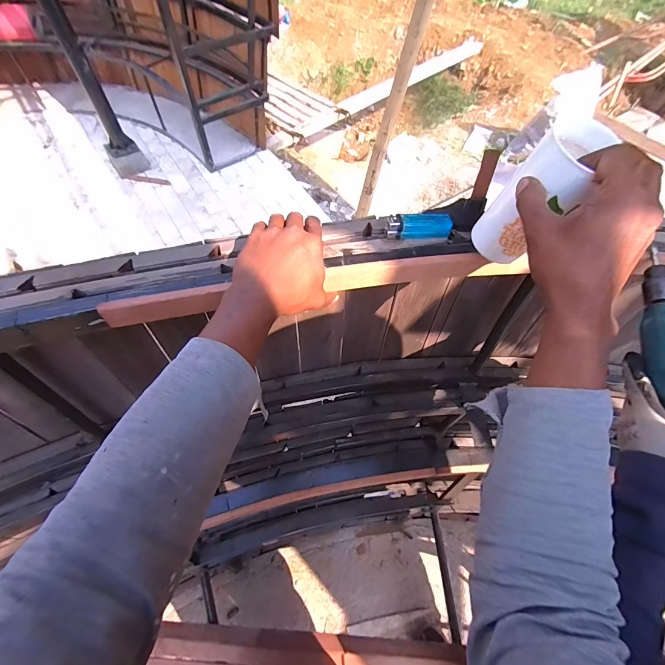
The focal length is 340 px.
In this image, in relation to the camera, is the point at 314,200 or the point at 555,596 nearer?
the point at 555,596

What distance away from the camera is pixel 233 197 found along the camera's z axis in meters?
2.094

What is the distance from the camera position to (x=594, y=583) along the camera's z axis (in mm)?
241

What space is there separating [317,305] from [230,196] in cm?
198.5

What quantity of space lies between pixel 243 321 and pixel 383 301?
27.6 cm

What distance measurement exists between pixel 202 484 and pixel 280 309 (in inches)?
6.65

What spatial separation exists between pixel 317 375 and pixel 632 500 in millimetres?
454

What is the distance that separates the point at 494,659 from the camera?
239 millimetres

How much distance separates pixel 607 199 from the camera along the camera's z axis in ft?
0.815

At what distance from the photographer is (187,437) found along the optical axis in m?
0.242

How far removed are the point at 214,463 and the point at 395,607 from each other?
1209mm

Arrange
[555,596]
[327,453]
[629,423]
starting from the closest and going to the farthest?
[555,596], [629,423], [327,453]

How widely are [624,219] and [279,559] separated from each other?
51.54 inches

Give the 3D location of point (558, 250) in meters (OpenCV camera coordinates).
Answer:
(0.180, -0.065, 0.270)

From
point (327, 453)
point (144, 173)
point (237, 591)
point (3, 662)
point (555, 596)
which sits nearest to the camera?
point (3, 662)

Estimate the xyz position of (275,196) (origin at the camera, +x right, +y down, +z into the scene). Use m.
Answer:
(-0.365, -0.880, 2.195)

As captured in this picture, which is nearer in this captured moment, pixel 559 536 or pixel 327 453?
pixel 559 536

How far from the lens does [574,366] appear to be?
0.868 ft

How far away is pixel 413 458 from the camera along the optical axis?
0.844 meters

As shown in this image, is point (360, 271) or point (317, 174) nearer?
point (360, 271)

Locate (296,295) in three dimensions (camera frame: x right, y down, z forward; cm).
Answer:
(-3.7, -3.8, 35.1)

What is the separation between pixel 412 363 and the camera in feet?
2.155

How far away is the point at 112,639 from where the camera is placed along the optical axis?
0.180 meters
